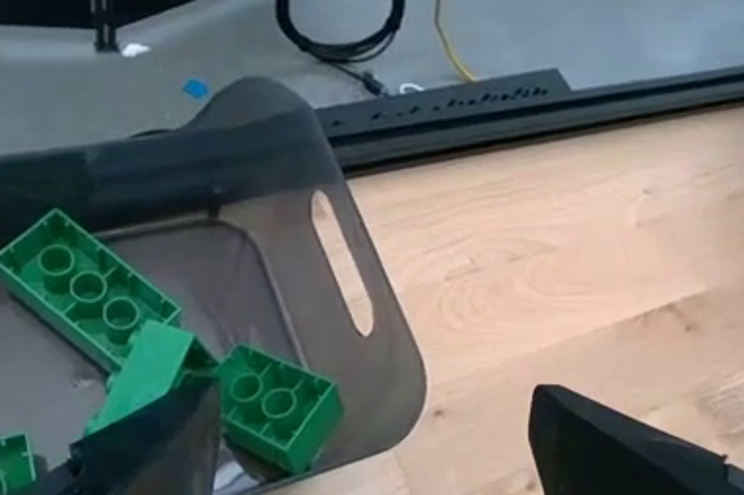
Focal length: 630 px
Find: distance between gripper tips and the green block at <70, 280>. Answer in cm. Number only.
17.4
